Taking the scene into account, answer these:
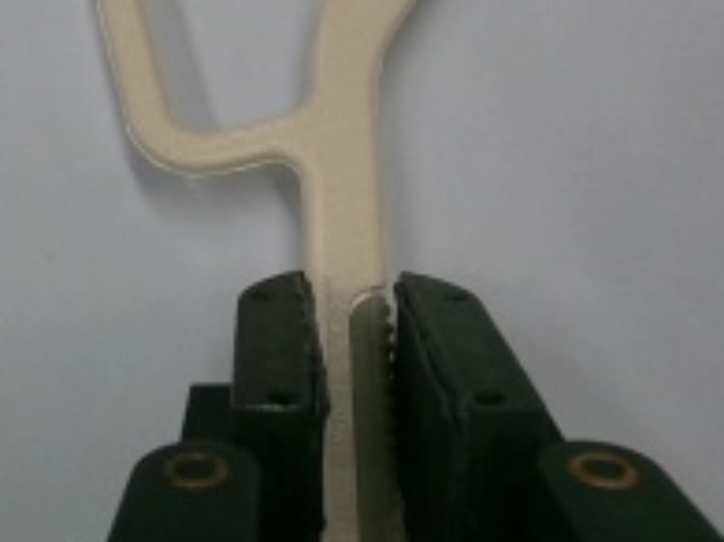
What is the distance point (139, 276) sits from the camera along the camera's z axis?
0.100m

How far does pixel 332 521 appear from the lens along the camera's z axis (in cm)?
8.5

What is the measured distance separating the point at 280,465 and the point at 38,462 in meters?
0.037

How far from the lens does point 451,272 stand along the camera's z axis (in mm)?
103

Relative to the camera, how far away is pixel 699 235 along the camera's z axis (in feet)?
0.406

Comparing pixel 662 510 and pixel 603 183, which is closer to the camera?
pixel 662 510

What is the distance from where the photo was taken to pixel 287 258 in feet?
0.333

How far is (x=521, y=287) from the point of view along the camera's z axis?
103 millimetres

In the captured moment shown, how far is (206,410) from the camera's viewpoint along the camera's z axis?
0.080 metres

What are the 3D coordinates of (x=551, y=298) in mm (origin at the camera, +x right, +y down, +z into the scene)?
(23, 4, 102)

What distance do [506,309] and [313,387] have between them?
0.035 m

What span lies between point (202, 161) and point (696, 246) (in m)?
0.072

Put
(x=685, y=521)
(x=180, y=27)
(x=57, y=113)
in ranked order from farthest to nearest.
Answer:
(x=180, y=27) > (x=57, y=113) > (x=685, y=521)

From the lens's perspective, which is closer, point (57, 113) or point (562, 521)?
point (562, 521)

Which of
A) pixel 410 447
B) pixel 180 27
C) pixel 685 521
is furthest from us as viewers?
pixel 180 27

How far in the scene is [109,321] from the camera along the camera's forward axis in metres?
0.098

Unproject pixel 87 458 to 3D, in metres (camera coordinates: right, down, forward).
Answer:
(-0.032, 0.022, 0.092)

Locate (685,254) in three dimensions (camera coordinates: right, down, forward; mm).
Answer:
(45, -2, 118)

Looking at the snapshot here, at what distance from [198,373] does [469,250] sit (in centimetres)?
3.7

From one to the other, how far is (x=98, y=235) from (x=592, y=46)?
7.5cm

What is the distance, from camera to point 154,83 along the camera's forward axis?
0.353ft

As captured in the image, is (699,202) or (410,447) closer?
(410,447)
